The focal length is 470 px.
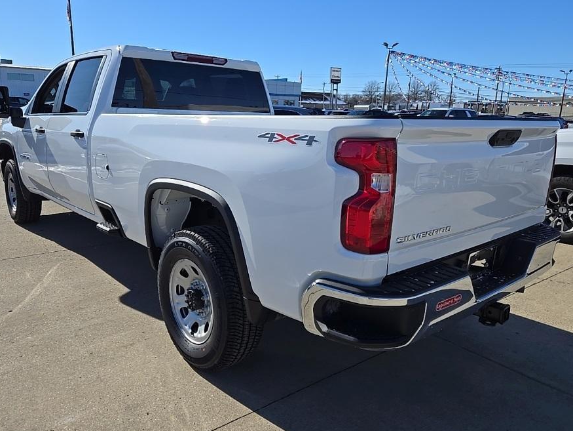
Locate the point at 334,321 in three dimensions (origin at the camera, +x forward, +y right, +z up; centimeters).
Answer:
(220, 22, -49)

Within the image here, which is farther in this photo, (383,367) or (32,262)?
(32,262)

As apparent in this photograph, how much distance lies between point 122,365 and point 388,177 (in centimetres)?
208

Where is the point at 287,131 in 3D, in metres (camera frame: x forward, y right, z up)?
(2.21, 0.01, 0.39)

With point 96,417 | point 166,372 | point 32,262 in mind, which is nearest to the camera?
point 96,417

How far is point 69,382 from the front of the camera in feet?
9.19

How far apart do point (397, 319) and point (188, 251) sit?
1.31m

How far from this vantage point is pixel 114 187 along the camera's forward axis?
3.58 meters

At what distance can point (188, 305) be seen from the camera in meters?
3.01

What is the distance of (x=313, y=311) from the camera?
217 centimetres

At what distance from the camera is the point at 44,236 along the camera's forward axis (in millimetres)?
5695

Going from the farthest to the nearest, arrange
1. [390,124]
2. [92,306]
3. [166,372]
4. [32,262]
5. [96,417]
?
[32,262] → [92,306] → [166,372] → [96,417] → [390,124]

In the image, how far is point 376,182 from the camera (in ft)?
6.68

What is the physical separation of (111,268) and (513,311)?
3.70 meters

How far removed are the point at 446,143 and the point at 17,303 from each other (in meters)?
3.49

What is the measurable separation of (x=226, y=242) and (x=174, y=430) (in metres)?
1.01

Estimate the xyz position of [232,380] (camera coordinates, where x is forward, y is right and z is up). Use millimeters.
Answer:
(2915, -329, -1009)

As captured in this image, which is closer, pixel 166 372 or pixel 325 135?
pixel 325 135

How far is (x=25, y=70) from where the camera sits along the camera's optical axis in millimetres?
58942

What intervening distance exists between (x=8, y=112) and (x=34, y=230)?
4.85 feet

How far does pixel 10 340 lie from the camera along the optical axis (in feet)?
10.7

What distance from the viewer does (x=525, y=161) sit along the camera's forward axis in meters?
2.82

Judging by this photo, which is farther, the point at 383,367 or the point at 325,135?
the point at 383,367
